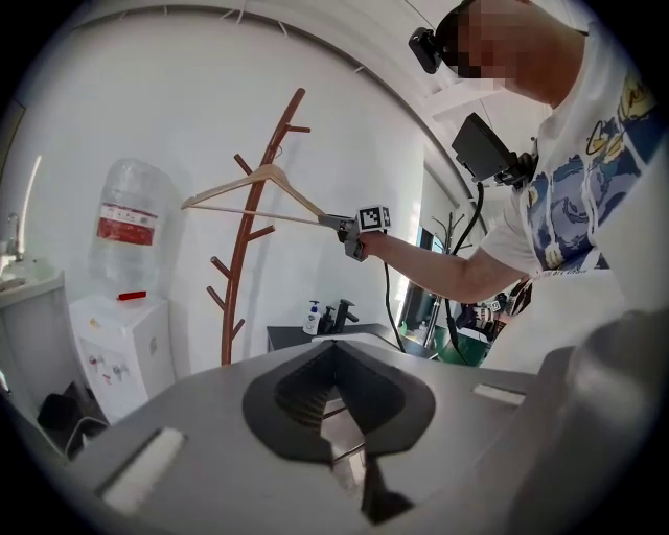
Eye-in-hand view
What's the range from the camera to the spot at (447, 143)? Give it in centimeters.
132.1
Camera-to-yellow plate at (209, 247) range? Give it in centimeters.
can't see any yellow plate
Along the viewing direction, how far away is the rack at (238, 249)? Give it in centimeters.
38.9
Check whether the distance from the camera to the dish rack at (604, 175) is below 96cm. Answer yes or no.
can't see any dish rack
